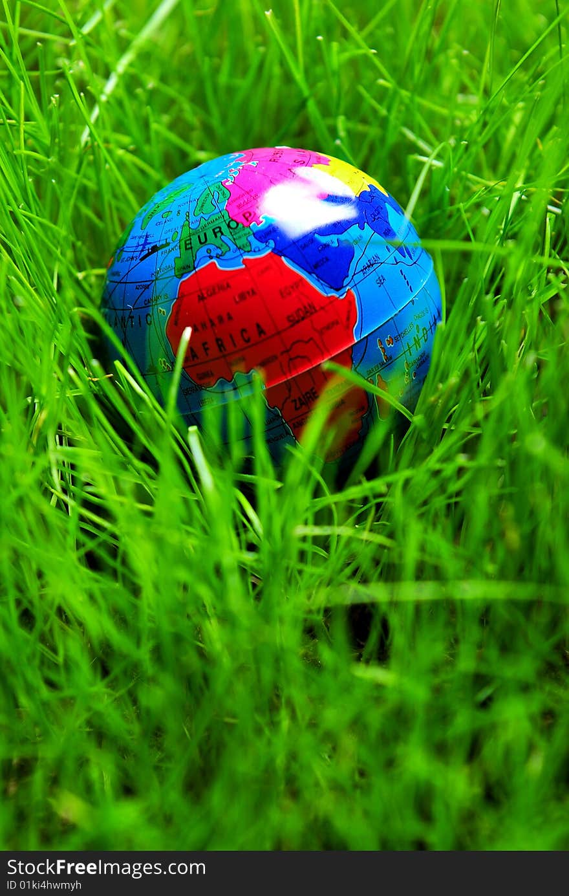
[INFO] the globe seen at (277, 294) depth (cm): 26.4
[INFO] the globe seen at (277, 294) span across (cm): 7.3
